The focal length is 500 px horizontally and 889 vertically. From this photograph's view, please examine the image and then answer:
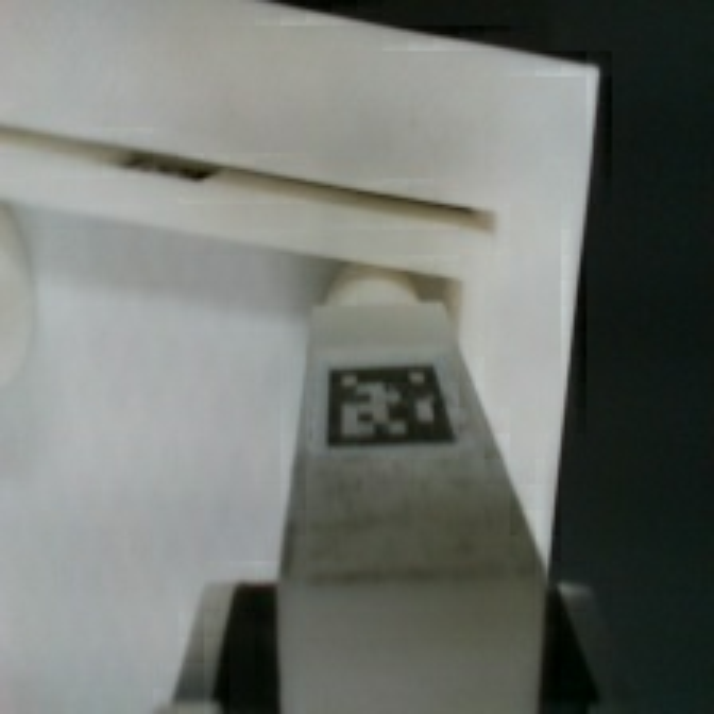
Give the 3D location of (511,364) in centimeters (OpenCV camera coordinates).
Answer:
(3.6, 0.2, 12.1)

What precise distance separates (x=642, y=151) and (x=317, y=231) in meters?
0.093

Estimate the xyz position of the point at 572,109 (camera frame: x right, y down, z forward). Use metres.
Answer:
(0.047, -0.030, 0.113)

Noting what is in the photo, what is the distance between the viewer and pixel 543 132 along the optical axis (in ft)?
0.372

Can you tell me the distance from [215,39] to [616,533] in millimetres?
140

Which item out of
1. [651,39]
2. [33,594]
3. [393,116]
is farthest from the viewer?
[33,594]

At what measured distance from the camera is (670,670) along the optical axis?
0.164 m

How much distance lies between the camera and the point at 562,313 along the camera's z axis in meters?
0.119

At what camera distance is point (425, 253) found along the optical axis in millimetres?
117

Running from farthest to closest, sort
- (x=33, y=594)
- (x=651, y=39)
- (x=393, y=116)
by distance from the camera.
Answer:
(x=33, y=594), (x=651, y=39), (x=393, y=116)

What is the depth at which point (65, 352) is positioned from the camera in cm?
14.7

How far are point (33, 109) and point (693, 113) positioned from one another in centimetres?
16.8

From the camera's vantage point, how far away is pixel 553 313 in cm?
11.9

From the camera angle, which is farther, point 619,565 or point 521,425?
point 619,565

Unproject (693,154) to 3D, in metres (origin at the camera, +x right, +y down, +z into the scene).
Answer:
(0.093, -0.031, 0.141)

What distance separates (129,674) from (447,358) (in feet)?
0.425

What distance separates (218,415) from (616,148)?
0.401 ft

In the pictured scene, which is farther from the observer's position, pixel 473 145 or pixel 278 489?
pixel 278 489

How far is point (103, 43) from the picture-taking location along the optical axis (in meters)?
0.110

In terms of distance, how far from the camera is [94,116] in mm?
113

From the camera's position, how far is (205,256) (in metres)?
0.144

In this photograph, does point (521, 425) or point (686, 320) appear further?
point (686, 320)

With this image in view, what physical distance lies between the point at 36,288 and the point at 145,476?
0.043 meters
